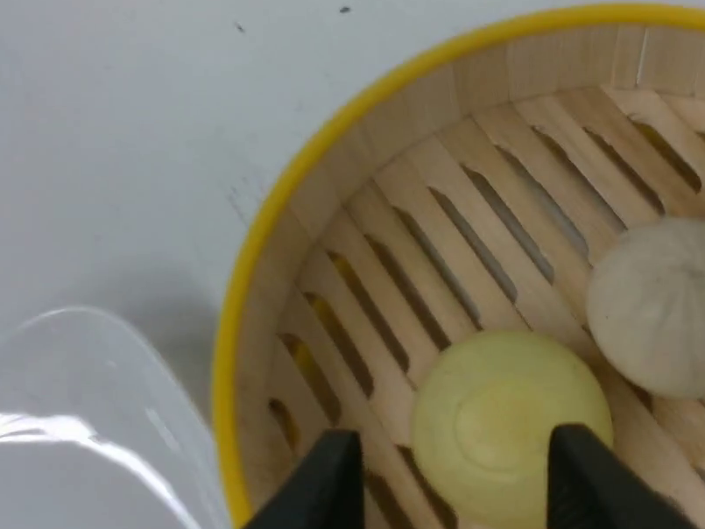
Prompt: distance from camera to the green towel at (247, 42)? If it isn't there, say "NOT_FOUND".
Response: NOT_FOUND

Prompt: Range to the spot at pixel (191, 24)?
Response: About 32.6 centimeters.

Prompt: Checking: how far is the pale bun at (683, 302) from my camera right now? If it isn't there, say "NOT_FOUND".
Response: About 20.3 centimeters.

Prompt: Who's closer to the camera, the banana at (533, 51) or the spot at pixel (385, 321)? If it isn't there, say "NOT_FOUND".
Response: NOT_FOUND

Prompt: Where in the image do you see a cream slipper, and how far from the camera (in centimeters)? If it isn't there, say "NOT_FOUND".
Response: NOT_FOUND

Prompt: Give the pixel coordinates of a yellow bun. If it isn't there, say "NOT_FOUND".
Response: (499, 417)

